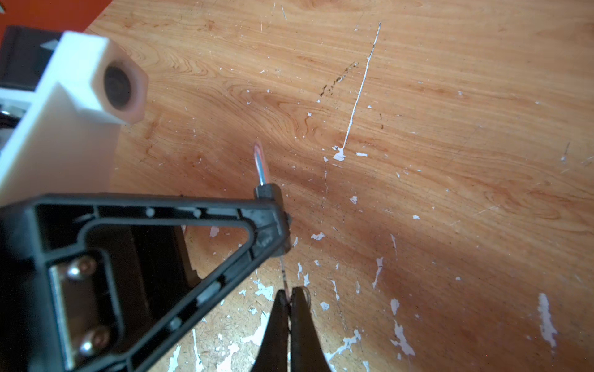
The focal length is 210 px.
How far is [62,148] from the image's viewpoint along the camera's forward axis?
9.2cm

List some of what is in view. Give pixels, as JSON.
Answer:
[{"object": "key", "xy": [284, 274]}]

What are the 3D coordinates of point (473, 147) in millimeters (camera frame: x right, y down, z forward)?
(161, -26, 182)

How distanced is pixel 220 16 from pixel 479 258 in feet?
1.41

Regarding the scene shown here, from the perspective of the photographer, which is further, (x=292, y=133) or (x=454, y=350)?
(x=292, y=133)

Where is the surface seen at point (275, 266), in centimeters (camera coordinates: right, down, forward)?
(-1.2, 7.1, 18.2)

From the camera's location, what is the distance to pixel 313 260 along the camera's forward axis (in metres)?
0.18

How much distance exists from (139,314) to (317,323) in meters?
0.13

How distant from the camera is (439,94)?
0.21 meters

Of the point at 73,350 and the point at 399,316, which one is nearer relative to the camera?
the point at 73,350

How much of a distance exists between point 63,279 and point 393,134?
0.23 meters

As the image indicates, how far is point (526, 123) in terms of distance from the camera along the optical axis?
7.06 inches

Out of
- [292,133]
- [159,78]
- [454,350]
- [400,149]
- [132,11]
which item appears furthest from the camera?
[132,11]

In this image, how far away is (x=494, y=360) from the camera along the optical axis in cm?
13.4

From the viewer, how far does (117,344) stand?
66 mm

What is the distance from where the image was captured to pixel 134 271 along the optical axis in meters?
0.08

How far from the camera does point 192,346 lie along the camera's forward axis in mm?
174

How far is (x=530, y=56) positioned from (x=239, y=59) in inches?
12.42
